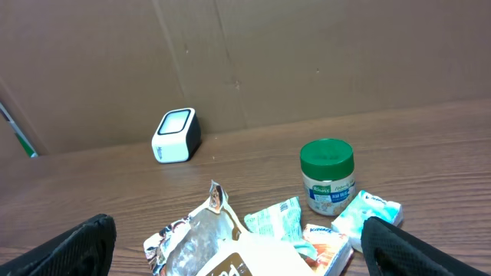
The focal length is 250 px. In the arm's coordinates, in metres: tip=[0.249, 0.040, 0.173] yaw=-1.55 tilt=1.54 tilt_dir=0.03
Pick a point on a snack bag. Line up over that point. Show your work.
Snack bag: pixel (330, 241)
Where the gripper would land: below the image
Gap right in the image ≈ 0.056 m
Gap up in the image ≈ 0.119 m
Image right, in the arm's axes = (cos(yaw), sin(yaw)) = (cos(-1.55), sin(-1.55)) = (0.021, -1.000)
Image up, in the arm's axes = (-sin(yaw), cos(yaw)) = (1.000, 0.021)
Move = gap right × image right + gap up × image up = 0.056 × (0.021, -1.000) + 0.119 × (1.000, 0.021) = (0.120, -0.054) m
New position = tip + move = (0.249, 0.040) + (0.120, -0.054) = (0.369, -0.014) m
Length of the move = √(0.120² + (-0.054)²) = 0.132 m
Already lined up (within 0.02 m)? 0.132 ≥ 0.02, so no
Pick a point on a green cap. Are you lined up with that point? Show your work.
Green cap: pixel (326, 154)
Where the gripper would land: below the image
Gap right in the image ≈ 0.081 m
Gap up in the image ≈ 0.205 m
Image right, in the arm's axes = (cos(yaw), sin(yaw)) = (cos(-1.55), sin(-1.55)) = (0.021, -1.000)
Image up, in the arm's axes = (-sin(yaw), cos(yaw)) = (1.000, 0.021)
Move = gap right × image right + gap up × image up = 0.081 × (0.021, -1.000) + 0.205 × (1.000, 0.021) = (0.207, -0.077) m
New position = tip + move = (0.249, 0.040) + (0.207, -0.077) = (0.456, -0.037) m
Length of the move = √(0.207² + (-0.077)²) = 0.221 m
Lined up (within 0.02 m)? 0.221 ≥ 0.02, so no
